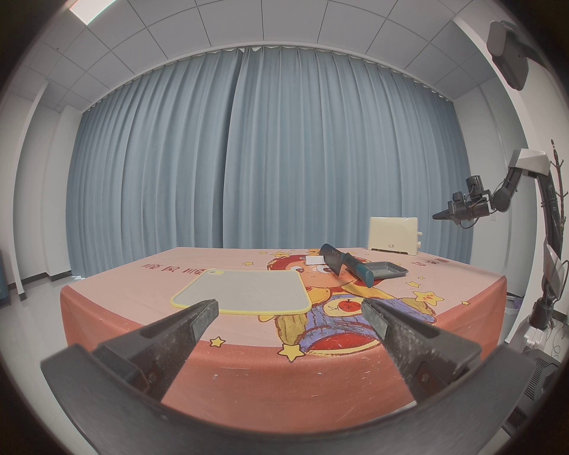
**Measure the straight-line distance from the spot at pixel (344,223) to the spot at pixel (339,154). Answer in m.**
0.60 meters

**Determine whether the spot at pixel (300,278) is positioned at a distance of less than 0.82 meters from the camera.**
yes

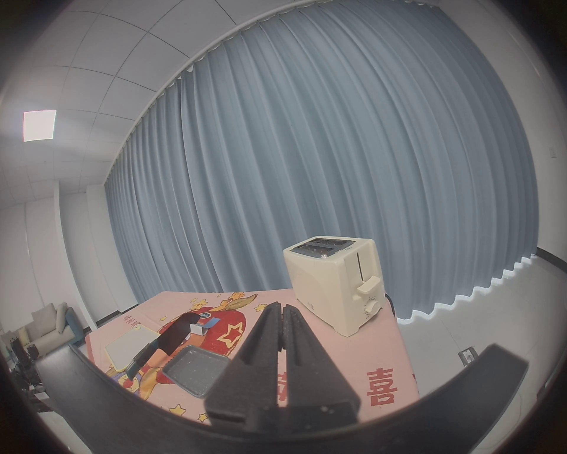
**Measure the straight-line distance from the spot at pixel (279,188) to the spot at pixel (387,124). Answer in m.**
0.79 meters

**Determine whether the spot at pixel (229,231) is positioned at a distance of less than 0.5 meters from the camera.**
no

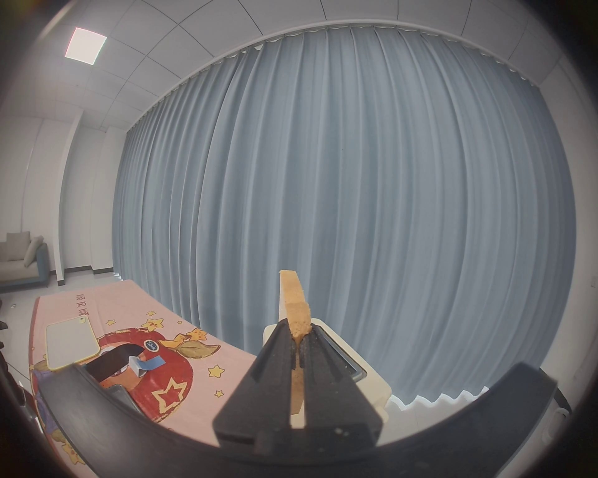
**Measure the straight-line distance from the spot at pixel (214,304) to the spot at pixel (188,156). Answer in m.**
1.24 meters

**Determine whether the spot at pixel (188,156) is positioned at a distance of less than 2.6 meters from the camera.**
yes

